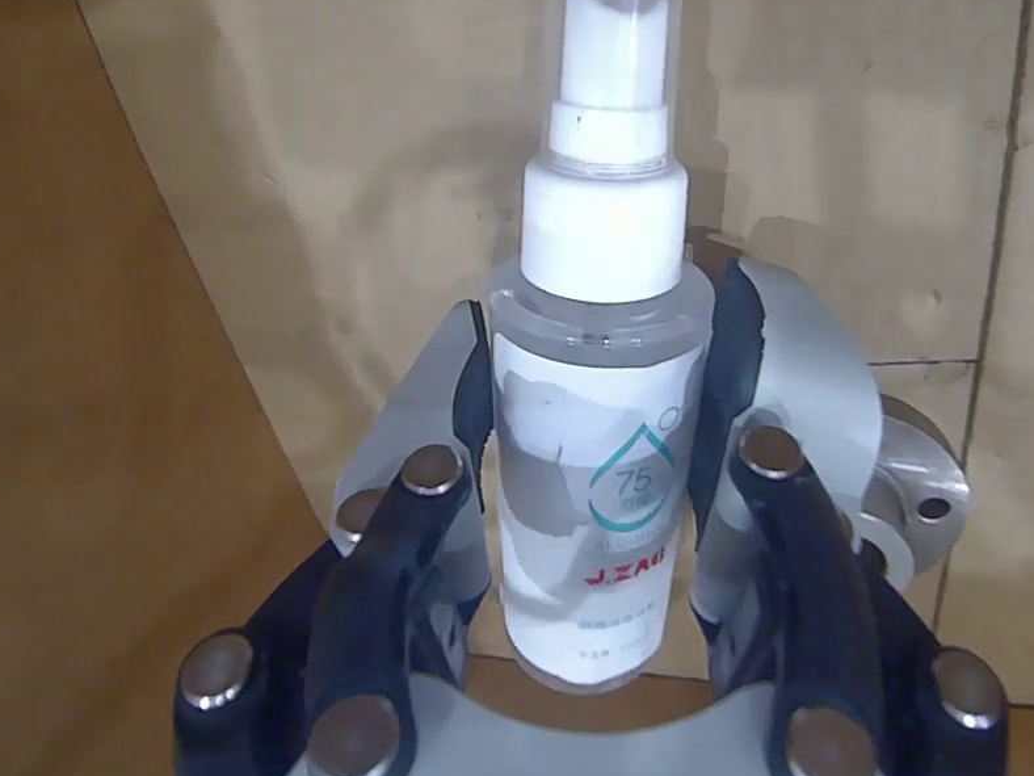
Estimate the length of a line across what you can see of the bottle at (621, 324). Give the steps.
True size: about 3.6 cm
Endpoints: (492, 330), (709, 320)
Size in pixels = sqrt((709 - 492)^2 + (330 - 320)^2) = 217 px
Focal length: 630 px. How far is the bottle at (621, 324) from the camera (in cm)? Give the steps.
Depth = focal length * true size / size in pixels = 630 * 3.6 / 217 = 10.5 cm
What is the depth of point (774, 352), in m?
0.100
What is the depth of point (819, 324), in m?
0.105
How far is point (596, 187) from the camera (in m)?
0.096
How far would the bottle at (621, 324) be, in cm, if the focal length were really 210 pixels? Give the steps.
Depth = focal length * true size / size in pixels = 210 * 3.6 / 217 = 3.5 cm
